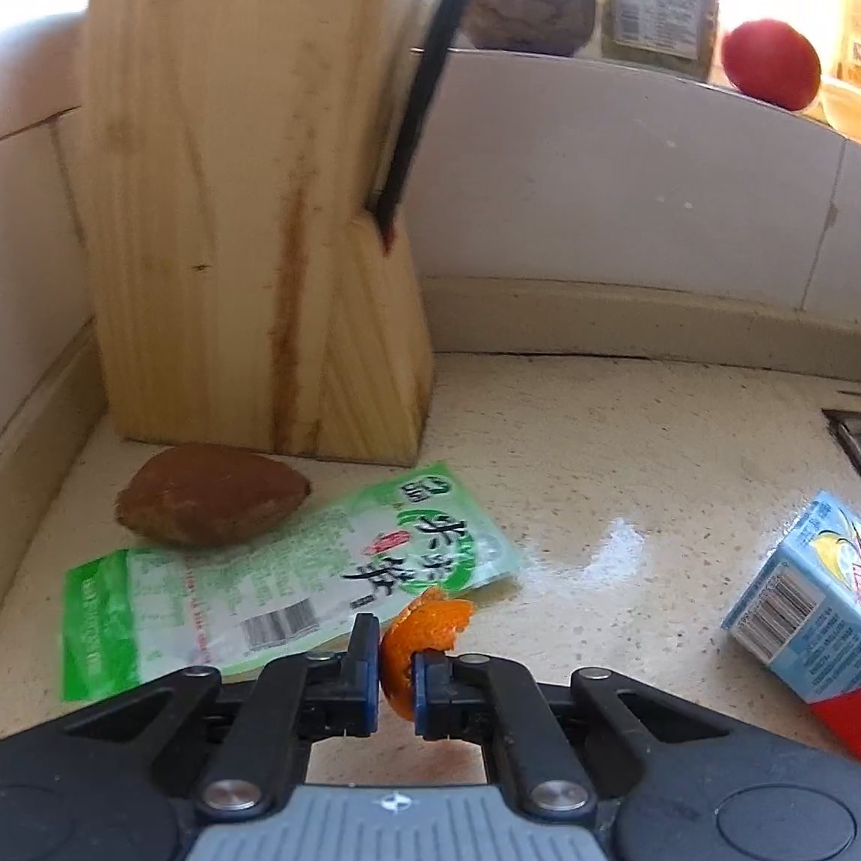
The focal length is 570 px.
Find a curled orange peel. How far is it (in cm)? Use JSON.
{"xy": [428, 631], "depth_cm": 12.9}
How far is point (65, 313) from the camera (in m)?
0.261
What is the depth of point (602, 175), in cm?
24.2
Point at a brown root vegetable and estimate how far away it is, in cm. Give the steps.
Pixel: (211, 494)
Endpoints: (210, 549), (216, 444)
Span in the image = √((216 − 210)² + (549 − 444)²) = 105 px
True span ≈ 4.0 cm
Depth = focal length × true span / span in the image = 570 × 4.0 / 105 = 21.7 cm
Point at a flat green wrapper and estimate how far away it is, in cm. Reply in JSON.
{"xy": [278, 587], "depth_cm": 20.2}
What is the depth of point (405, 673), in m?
0.126
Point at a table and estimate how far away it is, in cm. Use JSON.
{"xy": [614, 467], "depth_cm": 24.2}
